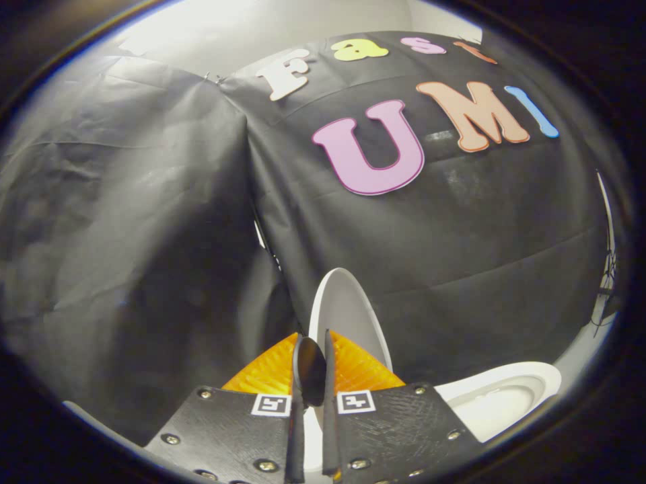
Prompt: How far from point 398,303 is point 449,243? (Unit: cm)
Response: Roughly 25.6 centimeters.

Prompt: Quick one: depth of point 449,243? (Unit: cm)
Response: Roughly 56.0 centimeters.

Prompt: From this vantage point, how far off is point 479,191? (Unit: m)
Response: Roughly 0.511 meters.

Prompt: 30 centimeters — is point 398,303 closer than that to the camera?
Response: No.

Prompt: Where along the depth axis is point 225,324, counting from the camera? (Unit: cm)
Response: Roughly 38.6 centimeters.

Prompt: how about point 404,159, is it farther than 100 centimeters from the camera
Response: No.

